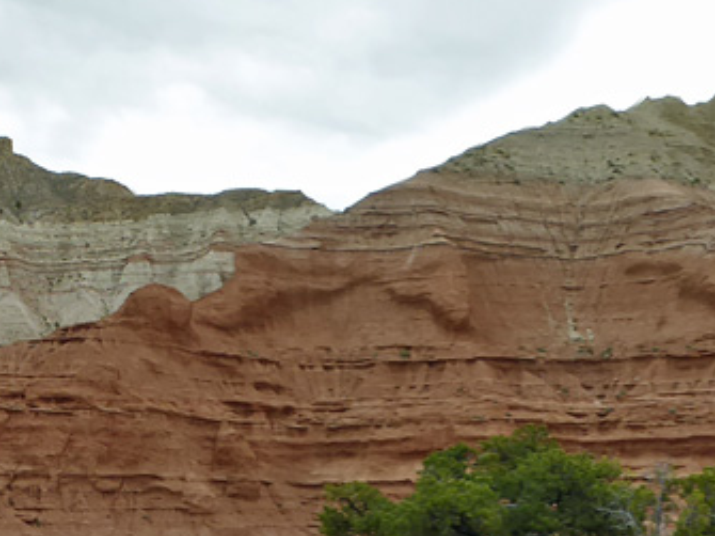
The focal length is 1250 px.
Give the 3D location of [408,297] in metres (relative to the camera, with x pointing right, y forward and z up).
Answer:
(2.18, 51.73, -1.24)

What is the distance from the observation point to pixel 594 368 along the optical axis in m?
49.3

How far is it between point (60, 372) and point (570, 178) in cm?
2805

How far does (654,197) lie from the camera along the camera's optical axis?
57.4 m

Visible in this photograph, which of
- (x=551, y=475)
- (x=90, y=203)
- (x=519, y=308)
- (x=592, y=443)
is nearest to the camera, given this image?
(x=551, y=475)

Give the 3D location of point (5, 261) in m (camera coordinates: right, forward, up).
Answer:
(-14.76, 56.18, 0.22)

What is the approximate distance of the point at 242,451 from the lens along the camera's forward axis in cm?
4540

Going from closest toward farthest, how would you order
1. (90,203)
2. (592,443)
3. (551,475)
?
1. (551,475)
2. (592,443)
3. (90,203)

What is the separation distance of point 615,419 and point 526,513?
26.1 meters

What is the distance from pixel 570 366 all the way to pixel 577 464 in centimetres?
2944

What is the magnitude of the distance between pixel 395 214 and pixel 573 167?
1207 centimetres

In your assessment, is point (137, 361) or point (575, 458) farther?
point (137, 361)

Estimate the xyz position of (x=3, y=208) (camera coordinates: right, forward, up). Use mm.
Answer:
(-17081, 64745, 2877)

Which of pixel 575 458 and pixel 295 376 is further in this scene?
pixel 295 376

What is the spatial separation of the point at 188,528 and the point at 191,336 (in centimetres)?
909

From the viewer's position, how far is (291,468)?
4588 centimetres

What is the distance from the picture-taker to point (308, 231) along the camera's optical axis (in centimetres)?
5606

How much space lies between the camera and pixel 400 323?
168 ft

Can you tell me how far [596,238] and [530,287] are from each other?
5.17 m

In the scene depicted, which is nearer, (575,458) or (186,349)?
(575,458)

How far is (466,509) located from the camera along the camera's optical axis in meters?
19.9

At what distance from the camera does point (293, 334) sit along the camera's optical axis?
5159 cm

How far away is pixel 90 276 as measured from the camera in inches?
2210
